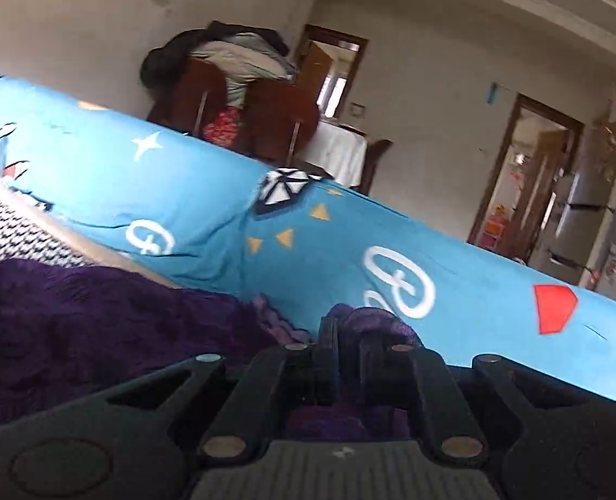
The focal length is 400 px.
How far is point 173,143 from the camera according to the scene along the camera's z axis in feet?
1.628

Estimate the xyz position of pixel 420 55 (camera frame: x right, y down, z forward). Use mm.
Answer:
(1155, -2042, 3769)

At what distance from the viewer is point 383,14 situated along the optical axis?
12.328 ft

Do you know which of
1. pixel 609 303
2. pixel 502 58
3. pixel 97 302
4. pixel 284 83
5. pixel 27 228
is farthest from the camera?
pixel 502 58

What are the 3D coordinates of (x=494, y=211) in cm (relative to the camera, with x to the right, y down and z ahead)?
(212.7, -42.7, 425.6)

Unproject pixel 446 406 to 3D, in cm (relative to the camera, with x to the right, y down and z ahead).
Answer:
(2.4, 2.9, 6.6)

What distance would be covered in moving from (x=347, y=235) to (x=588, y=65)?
163.31 inches

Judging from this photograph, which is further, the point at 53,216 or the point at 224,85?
the point at 224,85

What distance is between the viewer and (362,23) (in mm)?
3849

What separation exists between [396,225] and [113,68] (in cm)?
156.5

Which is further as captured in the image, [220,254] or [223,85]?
[223,85]

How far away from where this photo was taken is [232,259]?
0.440 m

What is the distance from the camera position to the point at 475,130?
3769mm

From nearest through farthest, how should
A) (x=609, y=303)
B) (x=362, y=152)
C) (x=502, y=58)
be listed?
1. (x=609, y=303)
2. (x=362, y=152)
3. (x=502, y=58)

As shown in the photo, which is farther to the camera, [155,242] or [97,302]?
[155,242]

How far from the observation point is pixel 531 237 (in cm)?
389.6

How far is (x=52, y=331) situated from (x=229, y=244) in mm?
226

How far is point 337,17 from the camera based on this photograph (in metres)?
3.894

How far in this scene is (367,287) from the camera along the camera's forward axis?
413mm

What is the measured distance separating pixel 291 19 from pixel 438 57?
1.777 meters

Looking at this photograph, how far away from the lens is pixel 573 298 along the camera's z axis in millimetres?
379

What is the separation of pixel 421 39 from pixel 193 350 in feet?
14.093

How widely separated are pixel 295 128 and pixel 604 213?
5.526 ft
